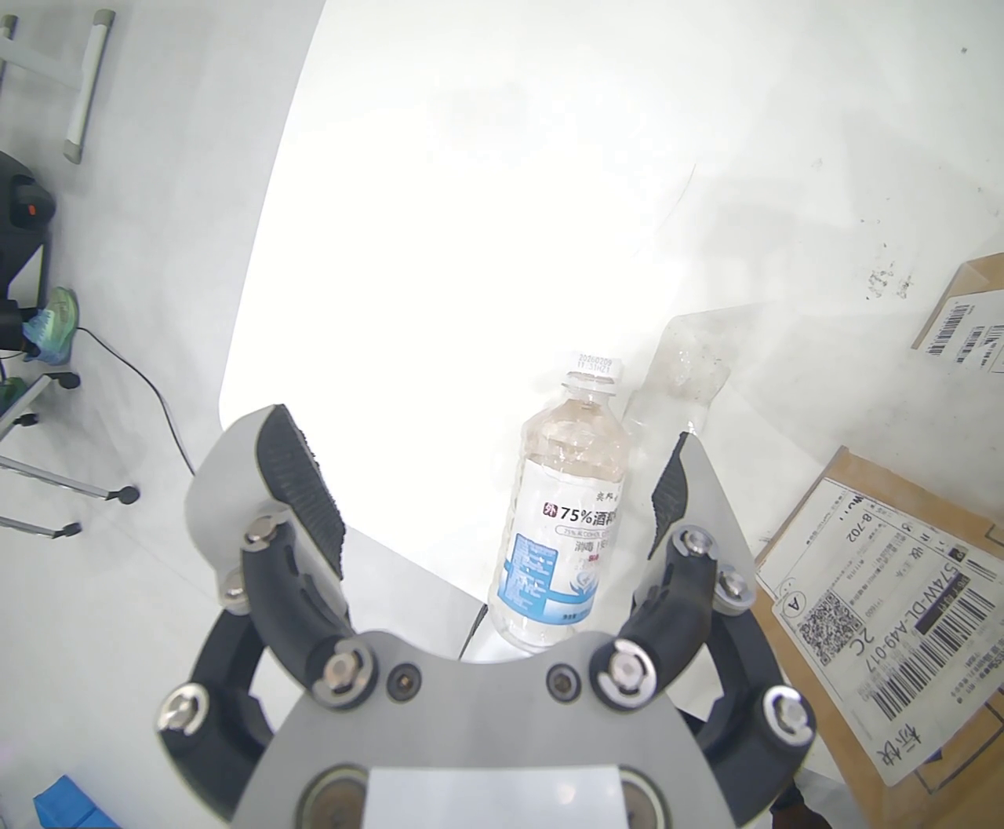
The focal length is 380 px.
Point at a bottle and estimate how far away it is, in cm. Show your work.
Position in the image: (573, 461)
Edge pixels: (513, 493), (616, 514)
Apparent span = √((616 - 513)² + (514 - 493)²) = 105 px
Real span ≈ 5.8 cm
Distance from the camera = focal length · real span / apparent span = 380 · 5.8 / 105 = 21.0 cm
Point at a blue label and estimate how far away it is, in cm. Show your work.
Position in the image: (524, 586)
Edge pixels: (504, 567), (590, 605)
Apparent span = √((590 - 504)² + (605 - 567)²) = 94 px
Real span ≈ 5.5 cm
Distance from the camera = focal length · real span / apparent span = 380 · 5.5 / 94 = 22.2 cm
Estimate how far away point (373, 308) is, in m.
0.274
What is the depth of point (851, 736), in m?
0.127
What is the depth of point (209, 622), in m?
1.286
